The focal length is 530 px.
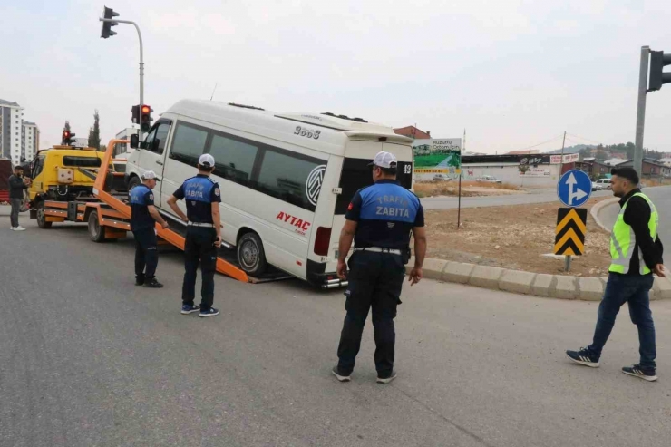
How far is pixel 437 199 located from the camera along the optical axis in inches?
1348

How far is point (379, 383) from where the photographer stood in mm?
4480

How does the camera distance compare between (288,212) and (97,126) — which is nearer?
(288,212)

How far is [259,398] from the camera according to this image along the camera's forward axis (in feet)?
13.3

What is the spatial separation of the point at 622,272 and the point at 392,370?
232 cm

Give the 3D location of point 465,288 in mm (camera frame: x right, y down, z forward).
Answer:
(2118, 1063, 8664)

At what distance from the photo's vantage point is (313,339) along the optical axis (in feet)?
18.6

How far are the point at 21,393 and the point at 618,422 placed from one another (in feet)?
14.6

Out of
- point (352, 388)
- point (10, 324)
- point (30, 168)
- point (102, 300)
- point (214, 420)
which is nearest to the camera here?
point (214, 420)

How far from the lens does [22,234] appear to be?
1341 centimetres

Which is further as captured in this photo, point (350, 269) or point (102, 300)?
point (102, 300)

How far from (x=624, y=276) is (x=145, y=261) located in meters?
6.33

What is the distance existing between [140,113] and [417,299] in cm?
1428

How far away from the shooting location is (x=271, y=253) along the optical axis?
27.7ft

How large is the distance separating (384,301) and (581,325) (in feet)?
11.5

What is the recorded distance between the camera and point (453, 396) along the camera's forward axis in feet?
13.9

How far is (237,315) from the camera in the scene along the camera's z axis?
21.3 feet

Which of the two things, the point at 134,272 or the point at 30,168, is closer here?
the point at 134,272

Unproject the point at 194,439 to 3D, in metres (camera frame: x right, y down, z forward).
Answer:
(-0.90, 1.38, 3.40)

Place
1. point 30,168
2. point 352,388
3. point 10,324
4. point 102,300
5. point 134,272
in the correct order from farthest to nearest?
point 30,168, point 134,272, point 102,300, point 10,324, point 352,388

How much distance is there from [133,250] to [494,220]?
38.0ft

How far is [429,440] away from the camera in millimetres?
3508

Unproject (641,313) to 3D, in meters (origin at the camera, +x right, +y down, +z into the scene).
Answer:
(2.83, 0.83, 4.93)
